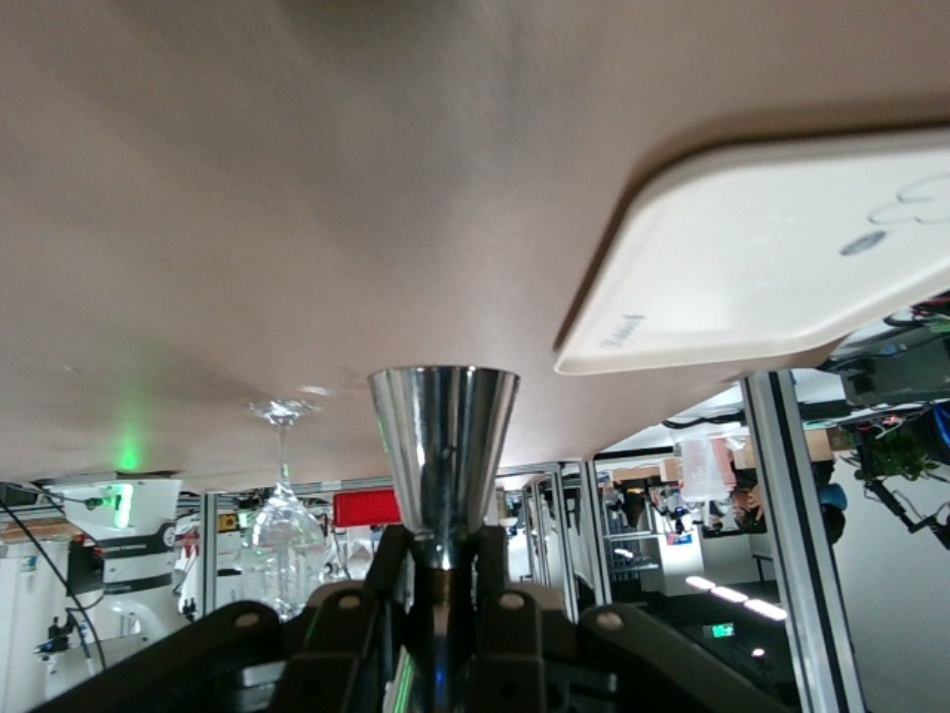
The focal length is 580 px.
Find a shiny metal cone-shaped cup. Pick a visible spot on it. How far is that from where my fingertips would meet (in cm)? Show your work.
Where the fingertips would meet: at (443, 580), depth ≈ 16.4 cm
Shiny metal cone-shaped cup: at (443, 416), depth ≈ 13.7 cm
Ahead = object depth - fingertip depth = 13.7 - 16.4 = -2.7 cm
Right of the fingertips ≈ 0.2 cm
Down from the fingertips ≈ -4.9 cm
Straight-line distance = √(ahead² + right² + down²) = √((-2.7)² + 0.2² + (-4.9)²) = 5.6 cm
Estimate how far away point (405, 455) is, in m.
0.141
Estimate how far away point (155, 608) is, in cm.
105.7
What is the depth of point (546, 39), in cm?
14.7
